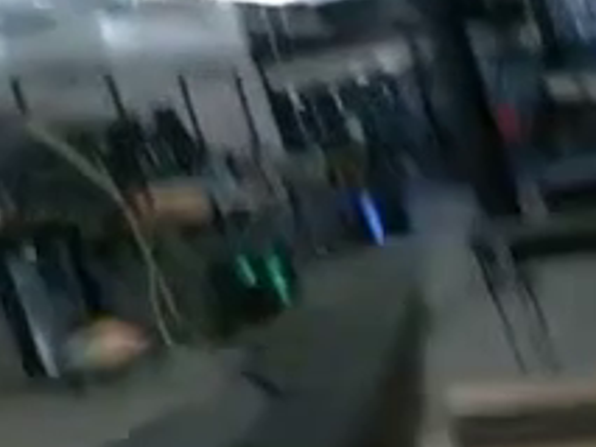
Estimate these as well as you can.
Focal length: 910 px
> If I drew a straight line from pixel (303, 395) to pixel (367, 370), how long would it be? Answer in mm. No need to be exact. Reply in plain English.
Going straight from pixel (303, 395) to pixel (367, 370) covers 7 mm.
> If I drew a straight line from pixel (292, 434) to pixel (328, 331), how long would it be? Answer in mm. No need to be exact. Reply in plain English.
Going straight from pixel (292, 434) to pixel (328, 331) covers 20 mm.
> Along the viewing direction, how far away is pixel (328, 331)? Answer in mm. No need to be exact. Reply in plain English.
The camera is separated from pixel (328, 331) by 83 mm.
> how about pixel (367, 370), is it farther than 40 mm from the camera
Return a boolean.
true
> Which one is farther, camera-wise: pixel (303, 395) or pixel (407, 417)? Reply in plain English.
In terms of distance to the camera, between pixel (303, 395) and pixel (407, 417) the larger belongs to pixel (407, 417).
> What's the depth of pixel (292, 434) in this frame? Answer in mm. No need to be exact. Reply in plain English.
The camera sees pixel (292, 434) at a depth of 64 mm.
